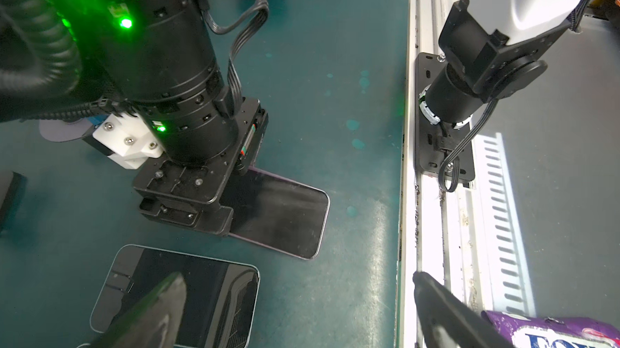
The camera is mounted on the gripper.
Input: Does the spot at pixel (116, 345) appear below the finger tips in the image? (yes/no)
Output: yes
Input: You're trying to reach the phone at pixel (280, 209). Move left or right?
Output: left
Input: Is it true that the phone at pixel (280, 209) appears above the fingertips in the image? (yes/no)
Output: yes
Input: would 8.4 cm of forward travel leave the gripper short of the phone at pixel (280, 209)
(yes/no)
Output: yes
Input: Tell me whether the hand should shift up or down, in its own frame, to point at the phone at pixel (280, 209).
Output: down
